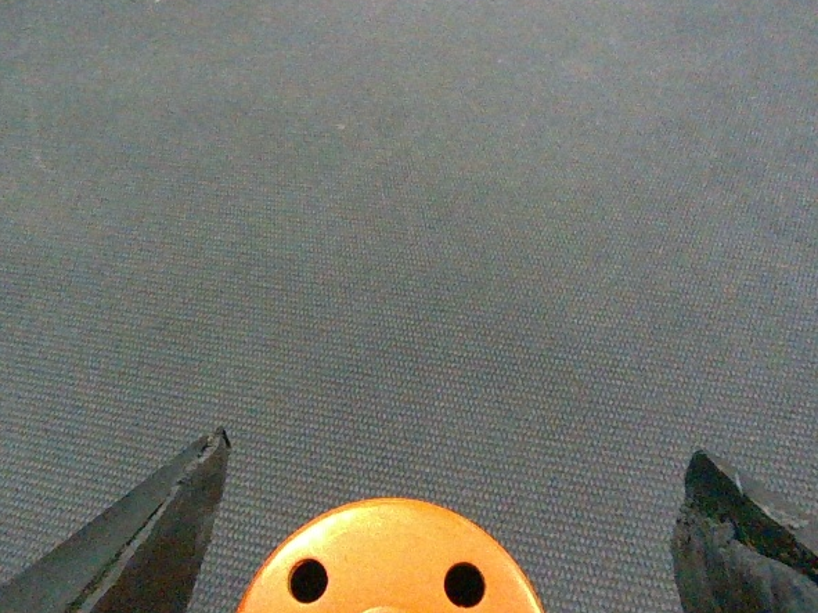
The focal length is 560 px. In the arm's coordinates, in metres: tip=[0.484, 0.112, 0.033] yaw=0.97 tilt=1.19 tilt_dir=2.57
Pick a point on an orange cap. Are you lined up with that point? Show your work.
Orange cap: pixel (386, 574)
Where the gripper would land, going straight down: (433, 553)
Offset right in the picture ≈ -0.008 m
Offset up in the picture ≈ -0.024 m
Picture right, in the arm's axes = (cos(yaw), sin(yaw)) = (cos(0.97), sin(0.97)) = (0.565, 0.825)
Picture up, in the arm's axes = (-sin(yaw), cos(yaw)) = (-0.825, 0.565)
Move = offset right × picture right + offset up × picture up = -0.008 × (0.565, 0.825) + (-0.024) × (-0.825, 0.565) = (0.015, -0.020) m
Goal = tip + move = (0.484, 0.112) + (0.015, -0.020) = (0.499, 0.092) m
Length of the move = √(0.015² + (-0.020)²) = 0.025 m
Lined up (within 0.02 m)? 0.025 ≥ 0.02, so no
